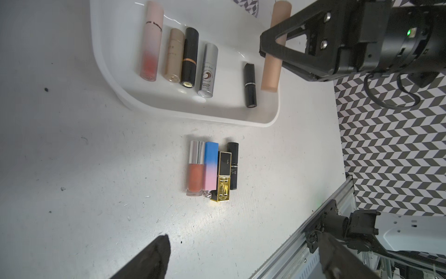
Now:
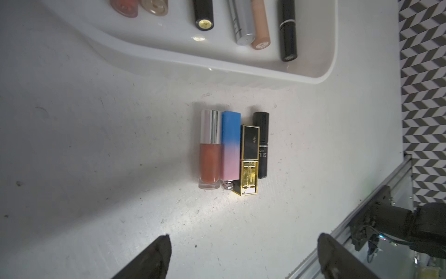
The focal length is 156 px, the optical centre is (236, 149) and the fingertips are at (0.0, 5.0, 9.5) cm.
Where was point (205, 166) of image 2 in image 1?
[191, 179]
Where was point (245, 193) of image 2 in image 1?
[220, 200]
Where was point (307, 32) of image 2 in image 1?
[262, 92]
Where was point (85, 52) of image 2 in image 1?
[116, 103]
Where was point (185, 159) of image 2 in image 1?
[177, 174]
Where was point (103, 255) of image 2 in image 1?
[112, 245]
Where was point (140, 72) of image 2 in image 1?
[151, 115]
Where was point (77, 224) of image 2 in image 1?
[97, 220]
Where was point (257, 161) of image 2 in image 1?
[229, 177]
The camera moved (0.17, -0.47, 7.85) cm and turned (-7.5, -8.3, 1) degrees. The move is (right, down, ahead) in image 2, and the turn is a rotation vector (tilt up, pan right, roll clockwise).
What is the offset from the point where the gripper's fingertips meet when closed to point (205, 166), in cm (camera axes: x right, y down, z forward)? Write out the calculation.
In image 1: (191, 179)
Lens distortion: small
With the camera's turn undone = (191, 179) rotated by (7.5, 8.3, -1) degrees = (216, 158)
Disparity in x = 216 - 205 = 11 px
Pixels from centre = 216 - 236 = -20 px
Depth = (focal length * move right - pixels from centre * move ahead) / disparity = (156 * 0.17 - (-20) * 7.85) / 11 = (26.52 - (-157)) / 11 = 183.52 / 11 = 16.7 cm
Right of the camera = (x - centre x) * depth / focal length = (205 - 236) * 16.7 / 156 = -3.3 cm
Down from the camera = (y - centre y) * depth / focal length = (166 - 149) * 16.7 / 156 = 1.8 cm
Offset = (right, down, depth) - fingertips = (-3.3, 1.8, 16.7) - (0.0, 5.0, 9.5) = (-3.3, -3.2, 7.2) cm
Would the fingertips close on that exact spot? no
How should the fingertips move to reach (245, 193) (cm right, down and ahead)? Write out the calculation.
In image 1: (220, 200)
Lens distortion: small, but non-square pixels can throw off triangulation
Depth ≈ 18.5 cm
Right of the camera ≈ 1.0 cm
Down from the camera ≈ 4.8 cm
Offset = (right, down, depth) - fingertips = (1.0, 4.8, 18.5) - (0.0, 5.0, 9.5) = (1.0, -0.2, 9.0) cm
Would the fingertips close on that exact spot? no
